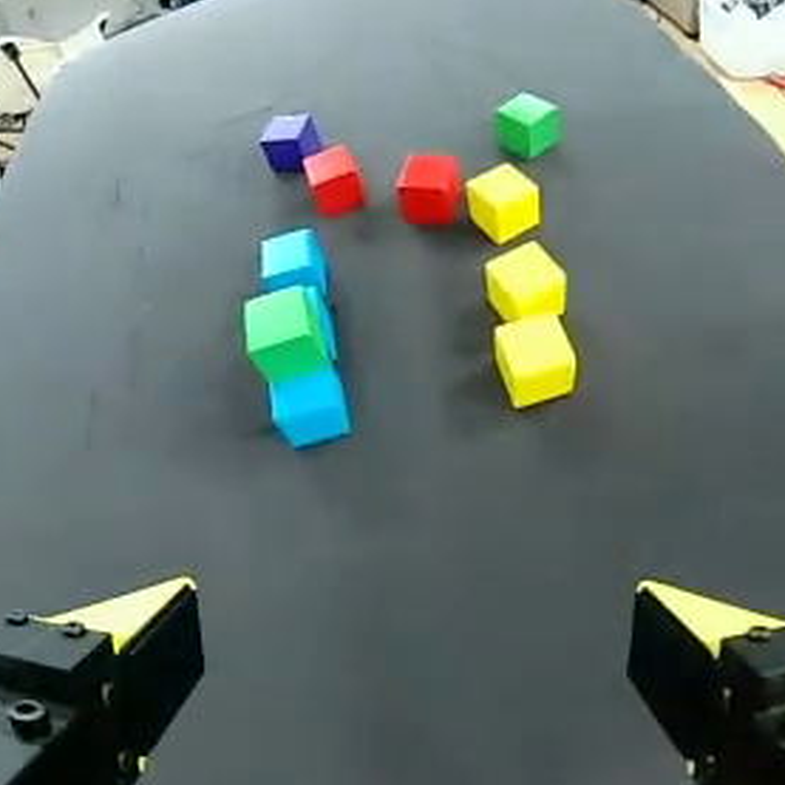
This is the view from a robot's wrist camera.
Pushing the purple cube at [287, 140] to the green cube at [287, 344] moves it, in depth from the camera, closer
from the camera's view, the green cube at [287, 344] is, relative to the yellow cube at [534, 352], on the left.
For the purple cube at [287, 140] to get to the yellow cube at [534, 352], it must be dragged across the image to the right.
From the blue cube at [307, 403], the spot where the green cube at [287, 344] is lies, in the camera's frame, 1 cm to the left, 3 cm up and 1 cm back.
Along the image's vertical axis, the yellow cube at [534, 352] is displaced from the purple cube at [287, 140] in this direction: down.
